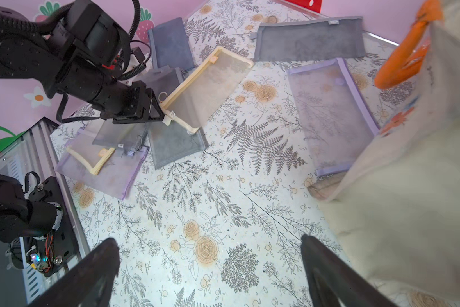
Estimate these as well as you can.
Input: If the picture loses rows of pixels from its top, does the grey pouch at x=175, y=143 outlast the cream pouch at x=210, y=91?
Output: Yes
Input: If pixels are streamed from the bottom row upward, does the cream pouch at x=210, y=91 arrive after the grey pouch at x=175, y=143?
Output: Yes
